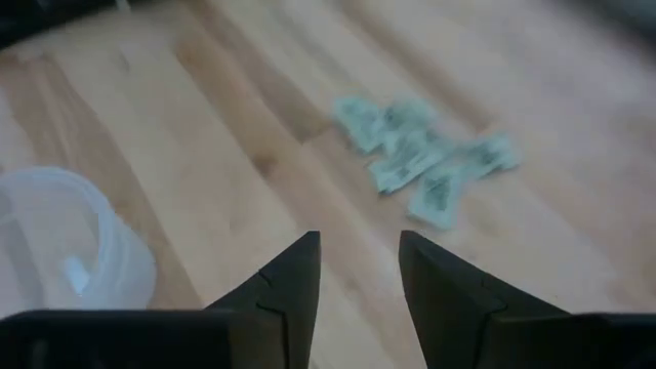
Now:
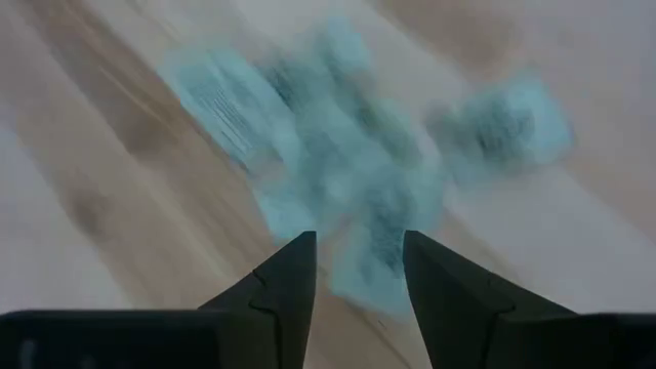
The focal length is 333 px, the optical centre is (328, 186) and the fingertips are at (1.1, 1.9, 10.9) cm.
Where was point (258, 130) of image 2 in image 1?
[375, 137]
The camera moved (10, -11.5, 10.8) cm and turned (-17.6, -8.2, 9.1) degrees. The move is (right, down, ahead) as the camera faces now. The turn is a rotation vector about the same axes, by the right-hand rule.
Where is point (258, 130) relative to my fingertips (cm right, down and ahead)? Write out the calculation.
In image 1: (375, 137)
Lens distortion: small
Without the rotation = (375, 137) rotated by (17.6, 8.2, -9.1) degrees = (414, 8)
Shift in x = 414 − 258 = 156 px
Pixels from centre = 414 − 328 = 86 px
Depth = (focal length × move right − pixels from centre × move ahead) ÷ shift = (333 × 10 − 86 × 10.8) ÷ 156 = (3330 − 928.8) ÷ 156 = 2401.2 ÷ 156 = 15.4 cm
Right of the camera = (x − centre x) × depth ÷ focal length = (258 − 328) × 15.4 ÷ 333 = -3.2 cm
Down from the camera = (y − centre y) × depth ÷ focal length = (130 − 186) × 15.4 ÷ 333 = -2.6 cm
Offset = (right, down, depth) − fingertips = (-3.2, -2.6, 15.4) − (1.1, 1.9, 10.9) = (-4.3, -4.5, 4.5) cm
Would the fingertips close on that exact spot? no
